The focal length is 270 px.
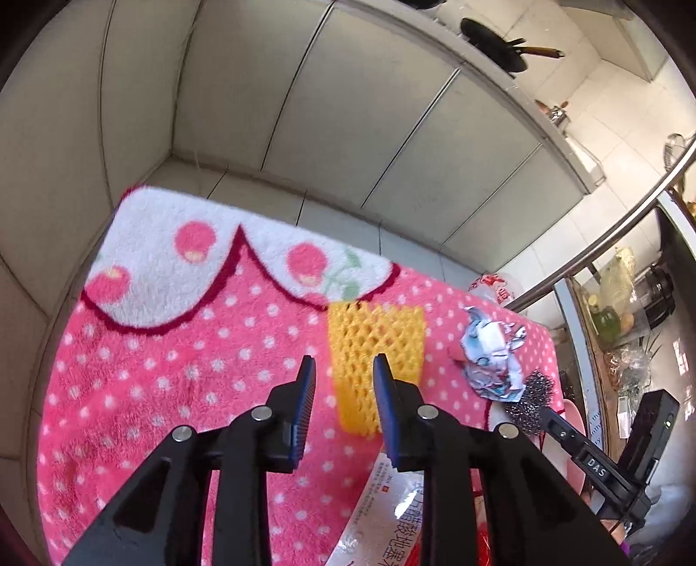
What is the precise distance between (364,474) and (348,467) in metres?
0.01

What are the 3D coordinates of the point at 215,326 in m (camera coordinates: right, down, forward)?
(-0.076, 0.018, 0.144)

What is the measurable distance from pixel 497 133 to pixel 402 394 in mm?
917

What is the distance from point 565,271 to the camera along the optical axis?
49.5 cm

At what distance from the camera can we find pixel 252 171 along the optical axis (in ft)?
2.79

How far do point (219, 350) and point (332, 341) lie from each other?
65 mm

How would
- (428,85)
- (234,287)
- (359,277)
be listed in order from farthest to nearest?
(428,85) → (359,277) → (234,287)

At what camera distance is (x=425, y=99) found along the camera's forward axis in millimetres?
601

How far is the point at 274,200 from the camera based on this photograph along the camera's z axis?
90.0cm

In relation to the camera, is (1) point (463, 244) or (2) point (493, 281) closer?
(2) point (493, 281)

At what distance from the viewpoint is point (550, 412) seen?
0.609 ft

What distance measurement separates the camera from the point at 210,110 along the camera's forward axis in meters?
0.63

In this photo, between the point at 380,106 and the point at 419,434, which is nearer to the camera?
the point at 419,434

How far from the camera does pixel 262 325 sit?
0.520ft

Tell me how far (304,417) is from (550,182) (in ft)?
3.75

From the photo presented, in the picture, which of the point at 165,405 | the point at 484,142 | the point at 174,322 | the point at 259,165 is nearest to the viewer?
the point at 165,405

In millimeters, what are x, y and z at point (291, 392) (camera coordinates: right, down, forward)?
(-19, 34, 89)

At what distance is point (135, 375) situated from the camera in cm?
10.6

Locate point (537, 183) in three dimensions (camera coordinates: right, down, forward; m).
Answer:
(0.726, -0.428, 0.756)

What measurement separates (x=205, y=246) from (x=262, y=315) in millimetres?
60

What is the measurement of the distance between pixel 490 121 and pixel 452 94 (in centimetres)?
15.5

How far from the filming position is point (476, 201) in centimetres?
89.0

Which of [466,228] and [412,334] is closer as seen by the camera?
[412,334]
